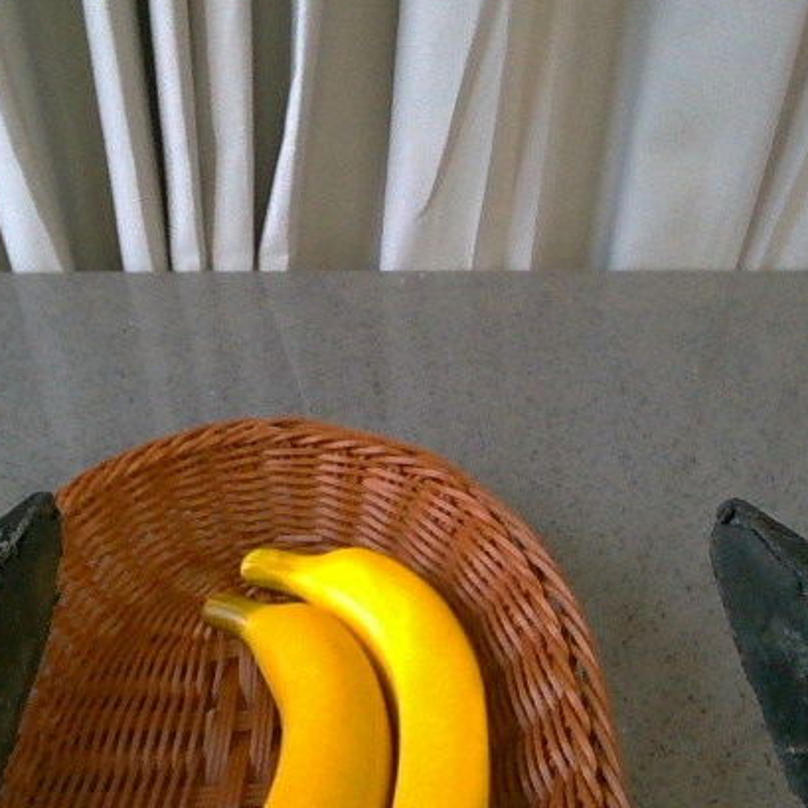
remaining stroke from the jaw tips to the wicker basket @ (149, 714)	126 mm
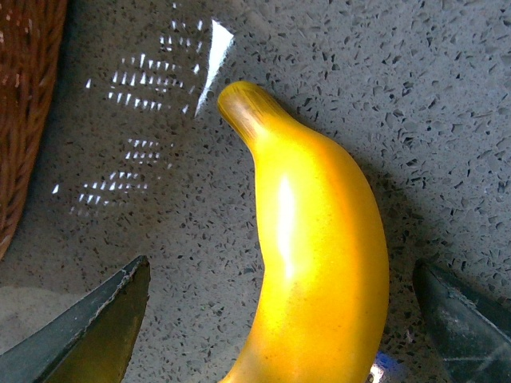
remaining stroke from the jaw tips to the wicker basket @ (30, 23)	71 mm
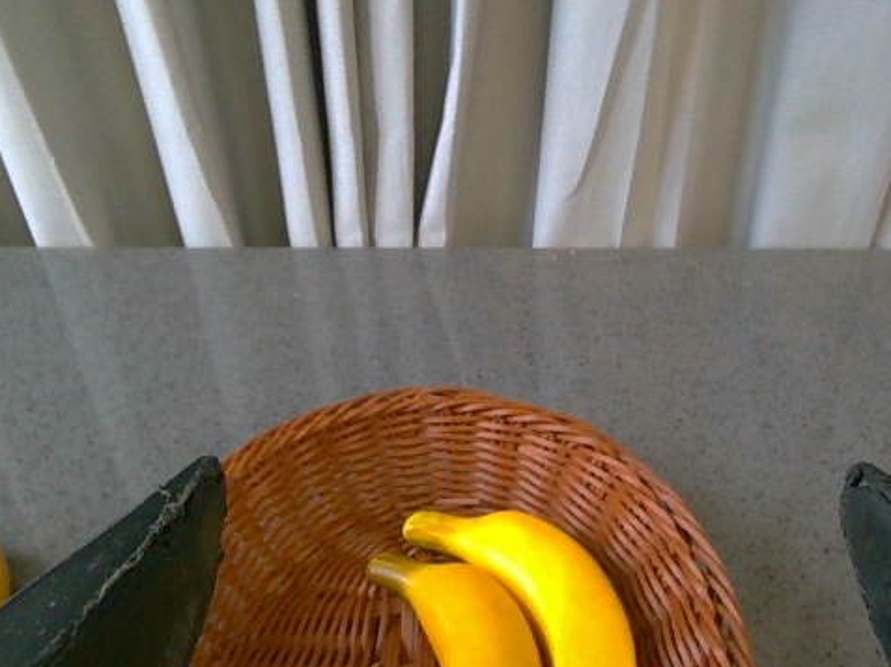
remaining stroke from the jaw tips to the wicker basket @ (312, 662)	127 mm
